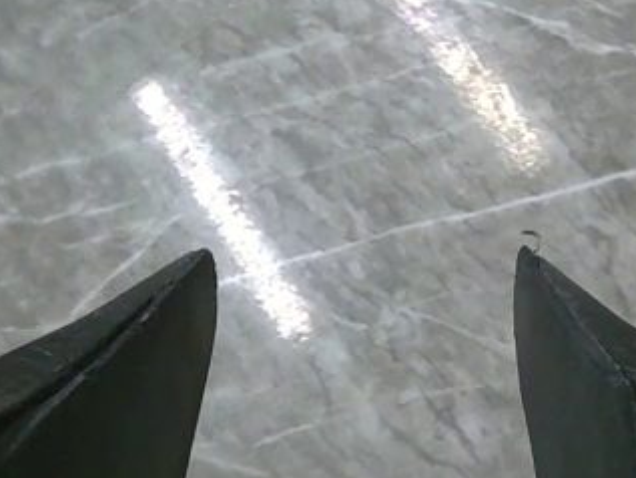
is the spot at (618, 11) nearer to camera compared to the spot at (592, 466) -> Nope.
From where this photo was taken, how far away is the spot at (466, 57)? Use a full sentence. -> The spot at (466, 57) is at a depth of 14.3 in.
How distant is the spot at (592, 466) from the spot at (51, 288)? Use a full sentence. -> Going straight from the spot at (51, 288) to the spot at (592, 466) covers 14.5 in.
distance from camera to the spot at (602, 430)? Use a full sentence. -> Relative to the camera, the spot at (602, 430) sits at a depth of 3.3 in.
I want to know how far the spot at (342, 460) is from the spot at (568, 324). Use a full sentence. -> The distance of the spot at (342, 460) from the spot at (568, 324) is about 10.8 in.
